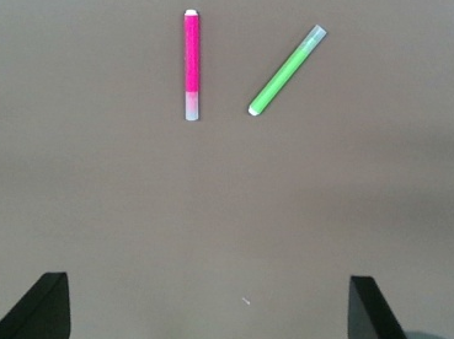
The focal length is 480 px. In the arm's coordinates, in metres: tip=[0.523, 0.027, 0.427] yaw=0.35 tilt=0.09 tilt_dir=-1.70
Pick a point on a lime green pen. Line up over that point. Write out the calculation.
Lime green pen: pixel (318, 33)
Spot straight below the gripper: (248, 93)
Offset right in the image ≈ 0.083 m
Offset up in the image ≈ 0.073 m
Image right, in the arm's axes = (cos(yaw), sin(yaw)) = (cos(0.35), sin(0.35)) = (0.939, 0.343)
Image up, in the arm's axes = (-sin(yaw), cos(yaw)) = (-0.343, 0.939)
Move = offset right × image right + offset up × image up = 0.083 × (0.939, 0.343) + 0.073 × (-0.343, 0.939) = (0.053, 0.097) m
Goal = tip + move = (0.523, 0.027) + (0.053, 0.097) = (0.576, 0.124) m
Distance to move = √(0.053² + 0.097²) = 0.111 m
Lined up to begin with (within 0.02 m)? 0.111 ≥ 0.02, so no
